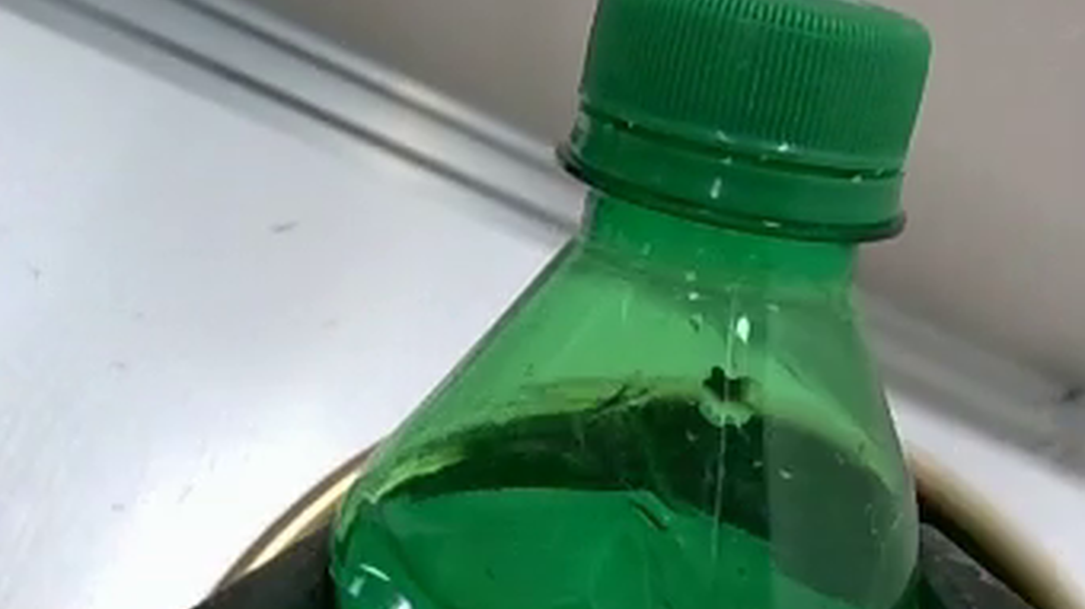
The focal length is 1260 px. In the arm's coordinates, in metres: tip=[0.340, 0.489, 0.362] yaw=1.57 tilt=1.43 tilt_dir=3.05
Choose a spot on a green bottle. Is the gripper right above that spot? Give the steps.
Green bottle: pixel (630, 546)
Where the gripper would land: (627, 553)
Error right in the image ≈ -0.018 m
Error up in the image ≈ -0.016 m
Image right, in the arm's axes = (cos(yaw), sin(yaw)) = (cos(1.57), sin(1.57)) = (0.001, 1.000)
Image up, in the arm's axes = (-sin(yaw), cos(yaw)) = (-1.000, 0.001)
Move = error right × image right + error up × image up = -0.018 × (0.001, 1.000) + (-0.016) × (-1.000, 0.001) = (0.016, -0.018) m
New position = tip + move = (0.340, 0.489) + (0.016, -0.018) = (0.356, 0.471) m
Length of the move = √(0.016² + (-0.018)²) = 0.024 m
Lined up (within 0.02 m)? 0.024 ≥ 0.02, so no
